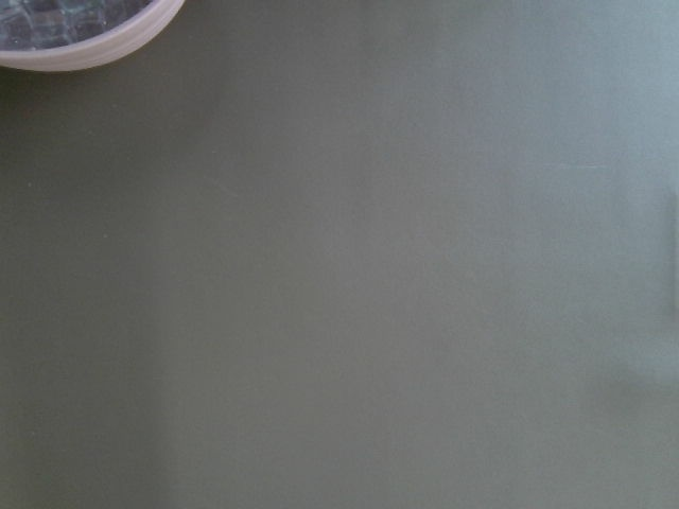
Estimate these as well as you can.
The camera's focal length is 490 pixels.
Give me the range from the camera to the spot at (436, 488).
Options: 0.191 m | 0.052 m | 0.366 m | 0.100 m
0.366 m
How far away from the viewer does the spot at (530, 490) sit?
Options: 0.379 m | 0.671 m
0.379 m
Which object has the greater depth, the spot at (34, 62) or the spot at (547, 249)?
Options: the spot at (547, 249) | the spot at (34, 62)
the spot at (547, 249)
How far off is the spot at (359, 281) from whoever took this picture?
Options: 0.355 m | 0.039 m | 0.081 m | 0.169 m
0.355 m
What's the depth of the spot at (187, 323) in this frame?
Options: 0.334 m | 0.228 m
0.334 m
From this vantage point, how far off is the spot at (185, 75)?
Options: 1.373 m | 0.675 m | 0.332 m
0.332 m
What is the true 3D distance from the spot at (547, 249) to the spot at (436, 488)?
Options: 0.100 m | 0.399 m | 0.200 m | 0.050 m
0.200 m
